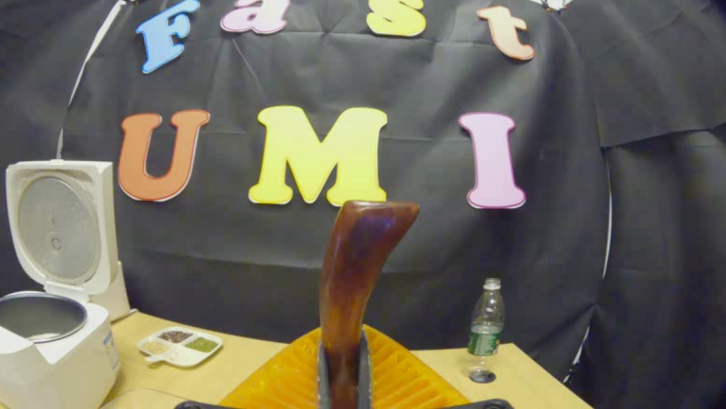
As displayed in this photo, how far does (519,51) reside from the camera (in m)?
0.828

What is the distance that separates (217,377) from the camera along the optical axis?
428 millimetres

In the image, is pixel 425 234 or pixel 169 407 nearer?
pixel 169 407

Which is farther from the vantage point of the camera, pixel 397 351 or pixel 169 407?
pixel 169 407

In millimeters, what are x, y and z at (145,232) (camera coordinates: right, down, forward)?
(-616, 88, 697)

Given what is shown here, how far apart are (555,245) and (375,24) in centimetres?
97.1

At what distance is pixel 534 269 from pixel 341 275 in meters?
0.843

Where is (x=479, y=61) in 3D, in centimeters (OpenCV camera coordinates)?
(38.7, -52.2, 83.0)

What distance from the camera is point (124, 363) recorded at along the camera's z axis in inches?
14.66

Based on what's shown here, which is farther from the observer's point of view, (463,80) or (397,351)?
(463,80)

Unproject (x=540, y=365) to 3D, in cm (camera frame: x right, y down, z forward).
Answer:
(61.1, 59.6, 74.4)

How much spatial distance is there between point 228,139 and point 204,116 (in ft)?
0.398

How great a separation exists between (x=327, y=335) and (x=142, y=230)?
2.782ft

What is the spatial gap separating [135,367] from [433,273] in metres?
0.740

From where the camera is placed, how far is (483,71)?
825mm

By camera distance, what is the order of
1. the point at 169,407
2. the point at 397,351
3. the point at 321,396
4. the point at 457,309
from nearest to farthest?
the point at 321,396 → the point at 397,351 → the point at 169,407 → the point at 457,309

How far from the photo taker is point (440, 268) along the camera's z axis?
754mm

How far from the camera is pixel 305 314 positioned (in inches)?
28.26

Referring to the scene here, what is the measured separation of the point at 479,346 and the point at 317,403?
1.714 ft

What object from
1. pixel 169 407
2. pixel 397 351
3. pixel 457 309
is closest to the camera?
pixel 397 351

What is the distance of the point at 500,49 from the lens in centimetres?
83.2

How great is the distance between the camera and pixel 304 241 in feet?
2.439

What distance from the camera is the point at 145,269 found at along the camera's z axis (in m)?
0.683
